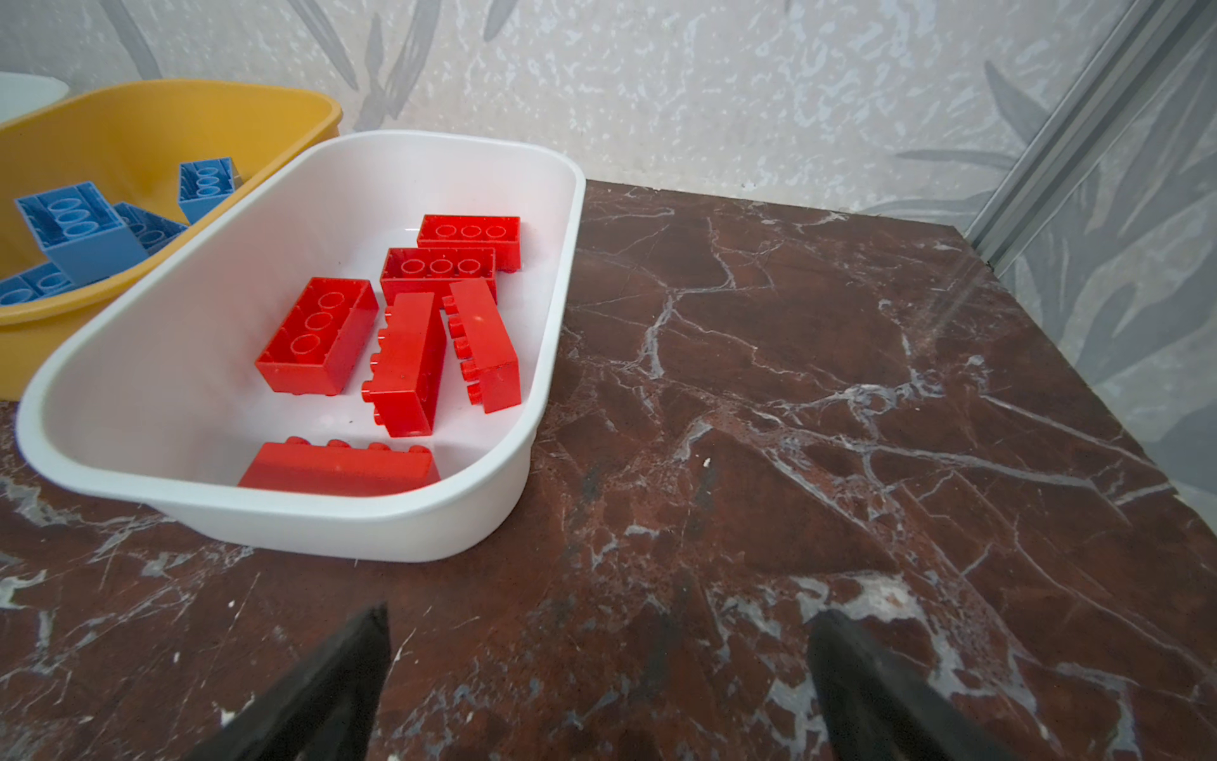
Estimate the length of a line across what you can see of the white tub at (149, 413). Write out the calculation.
Real size ≈ 16.3 cm
Edges: (119, 299), (552, 373)
Size in pixels = √((552 − 119)² + (373 − 299)²) = 439 px
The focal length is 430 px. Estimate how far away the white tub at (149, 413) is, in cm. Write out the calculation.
Distance from the camera = focal length × real size / size in pixels = 430 × 16.3 / 439 = 16.0 cm
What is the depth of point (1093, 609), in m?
0.18
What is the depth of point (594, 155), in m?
0.41
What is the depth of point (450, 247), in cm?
26.9
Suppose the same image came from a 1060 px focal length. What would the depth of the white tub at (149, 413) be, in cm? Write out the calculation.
Distance from the camera = focal length × real size / size in pixels = 1060 × 16.3 / 439 = 39.4 cm
